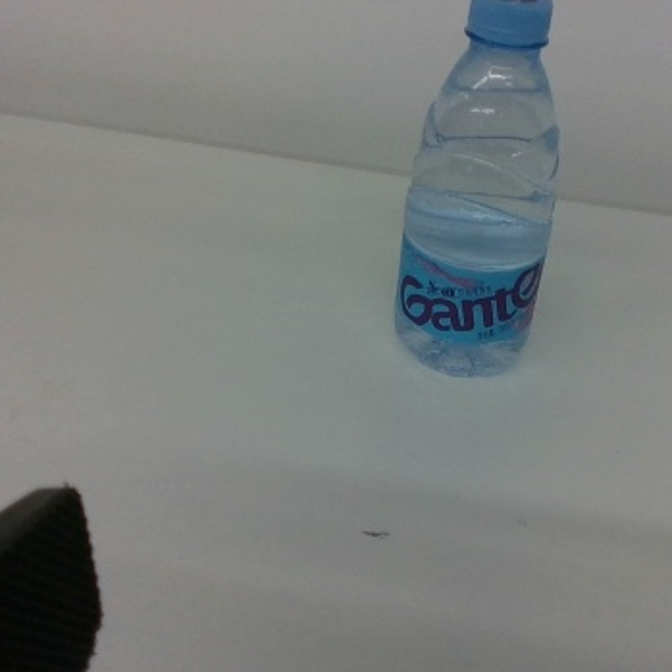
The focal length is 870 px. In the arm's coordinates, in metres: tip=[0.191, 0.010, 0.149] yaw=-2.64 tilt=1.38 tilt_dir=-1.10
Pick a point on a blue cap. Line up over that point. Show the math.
Blue cap: at (509, 10)
Where the gripper would land: below the picture
Offset right in the picture ≈ 0.028 m
Offset up in the picture ≈ 0.232 m
Picture right, in the arm's axes = (cos(yaw), sin(yaw)) = (cos(-2.64), sin(-2.64)) = (-0.877, -0.481)
Picture up, in the arm's axes = (-sin(yaw), cos(yaw)) = (0.481, -0.877)
Move = offset right × picture right + offset up × picture up = 0.028 × (-0.877, -0.481) + 0.232 × (0.481, -0.877) = (0.087, -0.217) m
Target = tip + move = (0.191, 0.010) + (0.087, -0.217) = (0.278, -0.207) m
Distance to move = √(0.087² + (-0.217)²) = 0.234 m
Lined up before moving (within 0.02 m)? 0.234 ≥ 0.02, so no
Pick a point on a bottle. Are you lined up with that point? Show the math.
Bottle: at (480, 201)
Where the gripper would land: below the picture
Offset right in the picture ≈ 0.031 m
Offset up in the picture ≈ 0.235 m
Picture right, in the arm's axes = (cos(yaw), sin(yaw)) = (cos(-2.64), sin(-2.64)) = (-0.877, -0.481)
Picture up, in the arm's axes = (-sin(yaw), cos(yaw)) = (0.481, -0.877)
Move = offset right × picture right + offset up × picture up = 0.031 × (-0.877, -0.481) + 0.235 × (0.481, -0.877) = (0.086, -0.221) m
Target = tip + move = (0.191, 0.010) + (0.086, -0.221) = (0.277, -0.211) m
Distance to move = √(0.086² + (-0.221)²) = 0.237 m
Lined up (within 0.02 m)? 0.237 ≥ 0.02, so no
